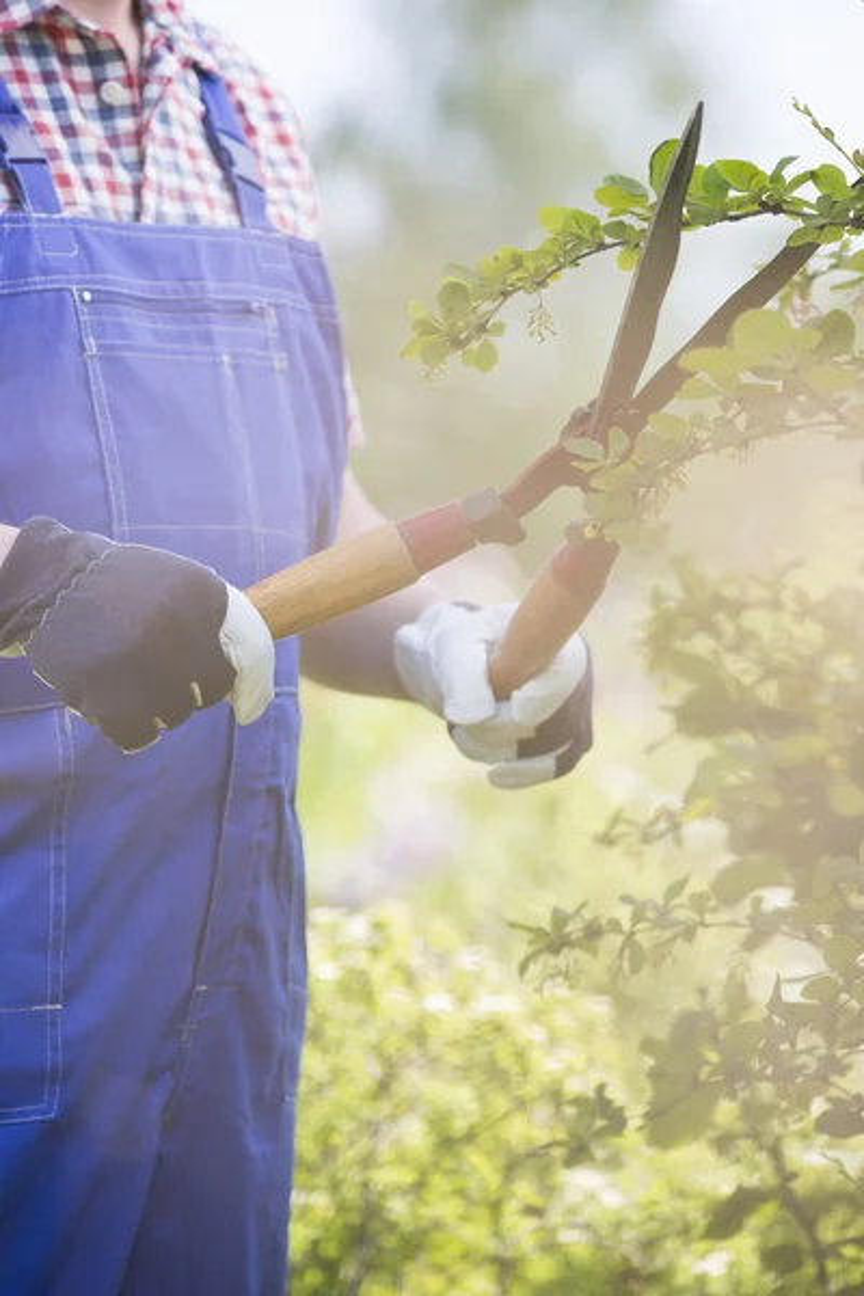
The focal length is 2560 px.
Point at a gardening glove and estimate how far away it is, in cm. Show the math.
Location: (474, 705)
Endpoints: (407, 625), (582, 757)
Size in the image = √((582 − 407)² + (757 − 625)²) = 219 px
Actual size ≈ 15.6 cm
Distance from the camera = focal length × actual size ÷ size in the image = 2560 × 15.6 ÷ 219 = 182.4 cm
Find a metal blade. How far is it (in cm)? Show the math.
Location: (649, 284)
Endpoints: (597, 439), (700, 102)
Size in the image = √((700 − 597)² + (439 − 102)²) = 352 px
Actual size ≈ 19.6 cm
Distance from the camera = focal length × actual size ÷ size in the image = 2560 × 19.6 ÷ 352 = 142.5 cm
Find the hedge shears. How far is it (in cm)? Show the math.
Location: (538, 480)
Endpoints: (284, 636), (789, 247)
Size in the image = √((789 − 284)² + (636 − 247)²) = 637 px
Actual size ≈ 38.4 cm
Distance from the camera = focal length × actual size ÷ size in the image = 2560 × 38.4 ÷ 637 = 154.3 cm
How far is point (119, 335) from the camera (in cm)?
173.1
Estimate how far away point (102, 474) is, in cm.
169.6
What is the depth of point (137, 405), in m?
1.725
